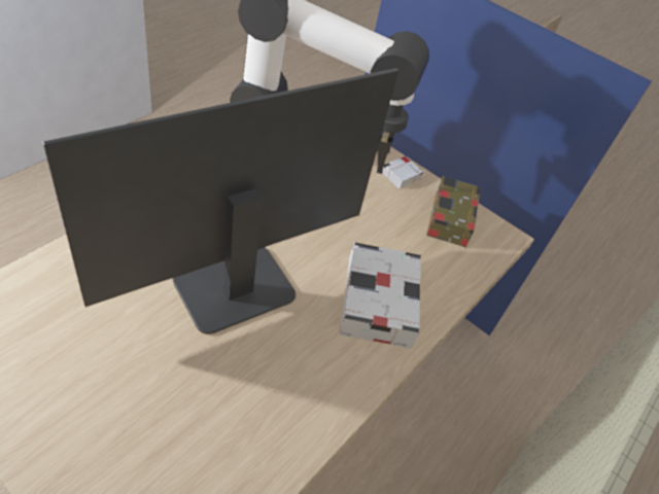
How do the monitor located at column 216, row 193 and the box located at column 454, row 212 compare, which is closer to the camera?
the monitor
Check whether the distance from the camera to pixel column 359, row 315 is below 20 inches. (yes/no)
no
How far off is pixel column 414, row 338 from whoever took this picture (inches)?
roughly 46.5 inches
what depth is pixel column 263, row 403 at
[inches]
roughly 42.5 inches
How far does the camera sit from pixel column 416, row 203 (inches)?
roughly 59.4 inches
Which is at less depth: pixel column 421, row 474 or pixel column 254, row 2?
pixel column 254, row 2
